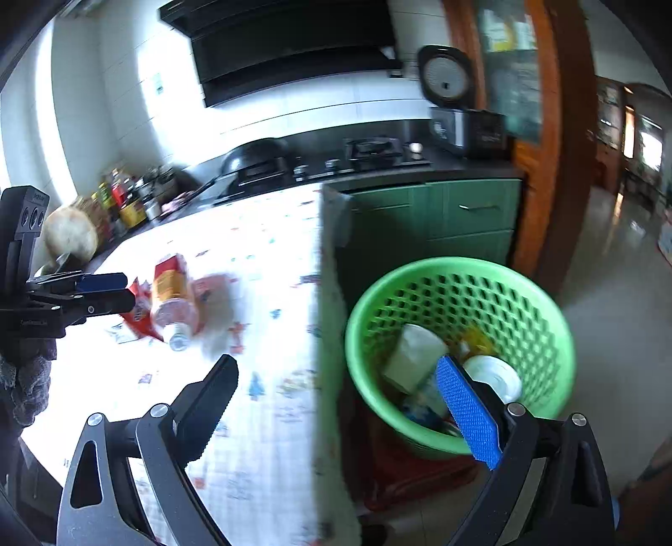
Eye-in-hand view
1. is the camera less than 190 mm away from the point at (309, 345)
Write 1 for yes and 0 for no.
0
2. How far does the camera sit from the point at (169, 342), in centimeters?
23.4 cm
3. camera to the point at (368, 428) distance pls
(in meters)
0.413 m
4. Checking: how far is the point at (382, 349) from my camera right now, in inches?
13.7 in
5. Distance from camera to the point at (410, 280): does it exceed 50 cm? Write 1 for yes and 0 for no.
0
